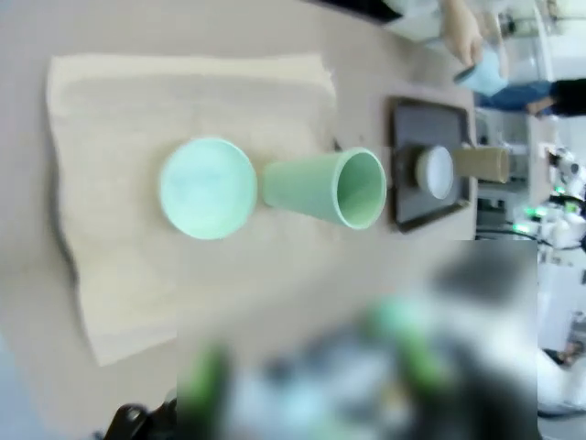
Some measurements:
How far from the camera would you say the surface at x=40, y=11 is?
Answer: 24.1 centimeters
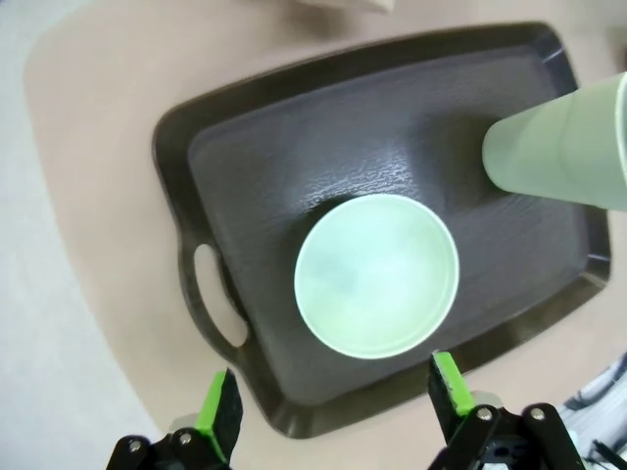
How far from the camera would you say the surface at x=139, y=106 is?
Answer: 24.2 centimeters
